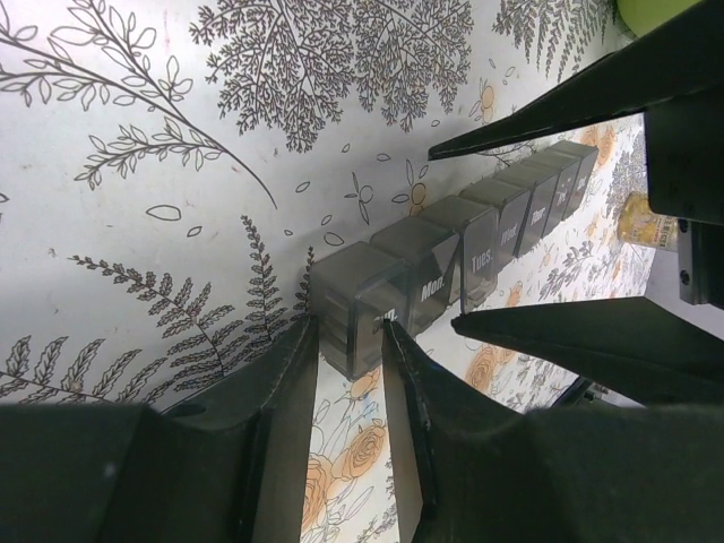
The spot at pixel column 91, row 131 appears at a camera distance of 3.7 in.
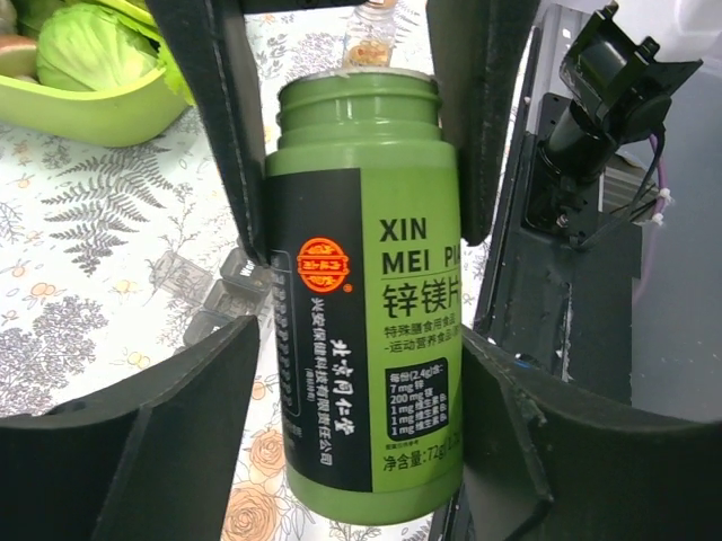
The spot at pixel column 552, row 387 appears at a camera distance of 3.4 in.
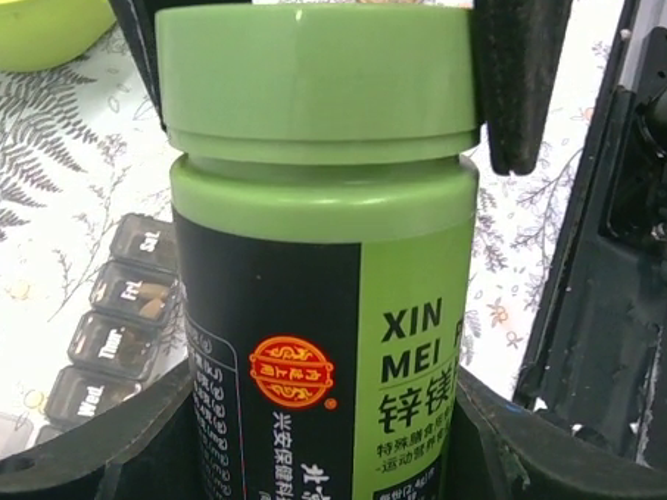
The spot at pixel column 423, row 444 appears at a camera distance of 3.6 in.
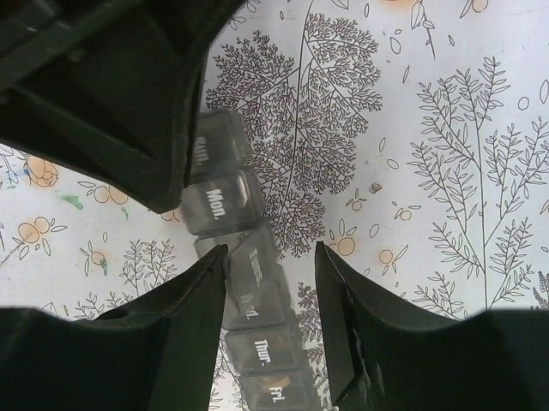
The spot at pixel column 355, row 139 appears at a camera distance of 7.1 in.
